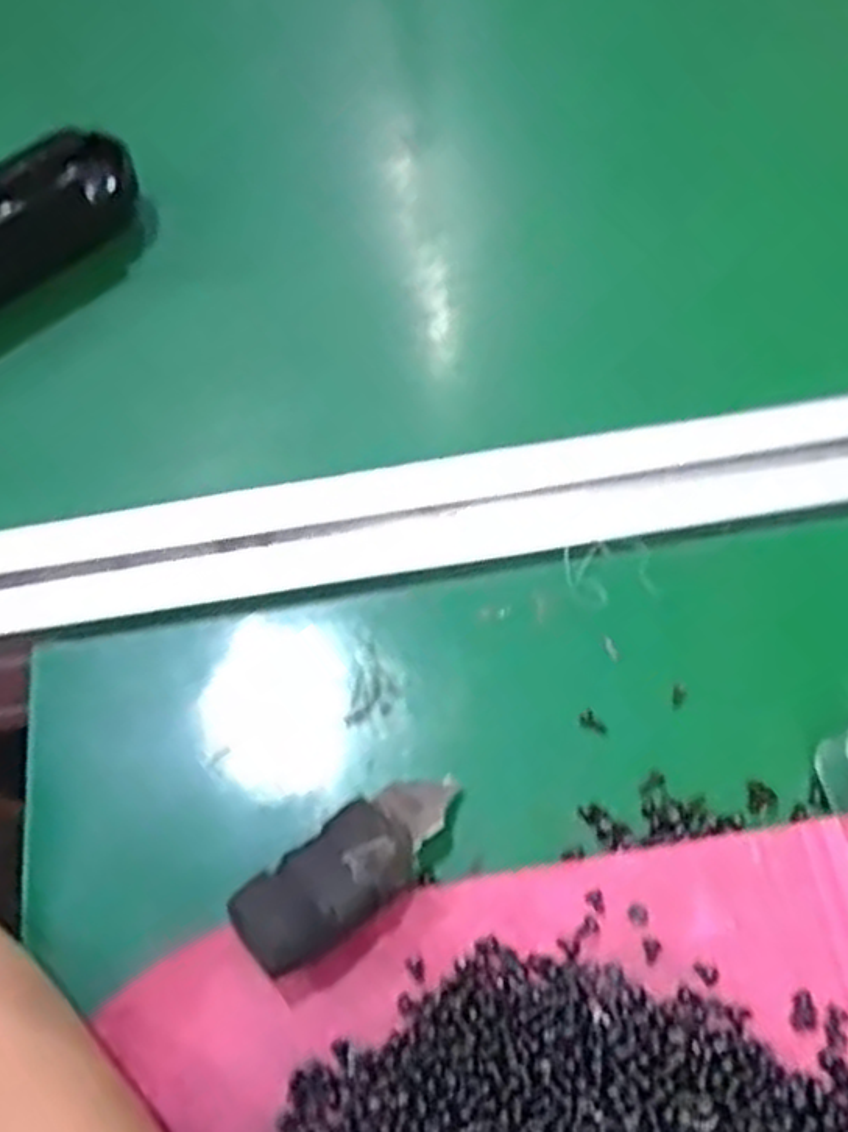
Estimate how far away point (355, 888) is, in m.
0.299
